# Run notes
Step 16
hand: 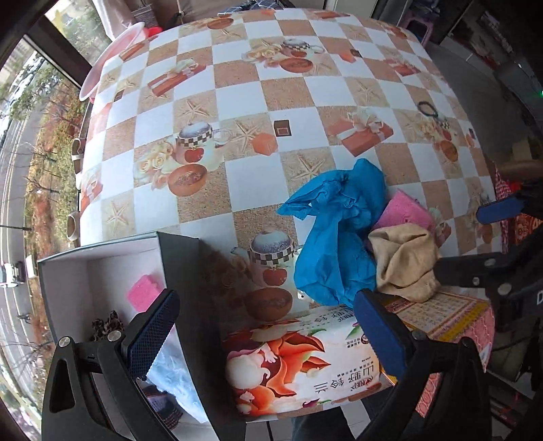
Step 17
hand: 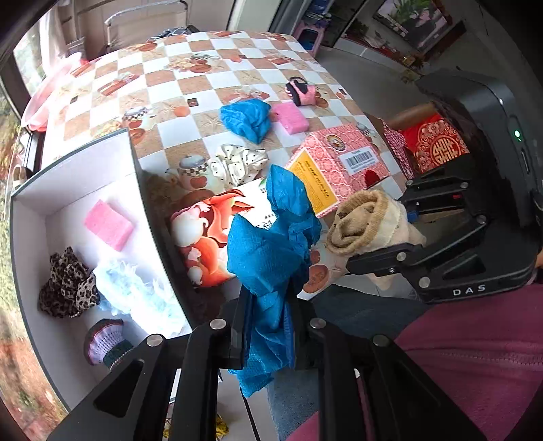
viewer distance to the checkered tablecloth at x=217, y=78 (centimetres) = 36
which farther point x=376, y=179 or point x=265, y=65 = point x=265, y=65
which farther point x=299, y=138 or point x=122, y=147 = point x=299, y=138
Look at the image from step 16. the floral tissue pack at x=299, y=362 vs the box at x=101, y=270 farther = box
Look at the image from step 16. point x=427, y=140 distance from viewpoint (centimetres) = 24
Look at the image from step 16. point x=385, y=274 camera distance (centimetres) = 15
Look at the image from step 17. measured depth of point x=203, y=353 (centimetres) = 6
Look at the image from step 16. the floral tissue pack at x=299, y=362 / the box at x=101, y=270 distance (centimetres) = 28
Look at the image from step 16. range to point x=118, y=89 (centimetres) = 25
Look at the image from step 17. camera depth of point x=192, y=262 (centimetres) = 20
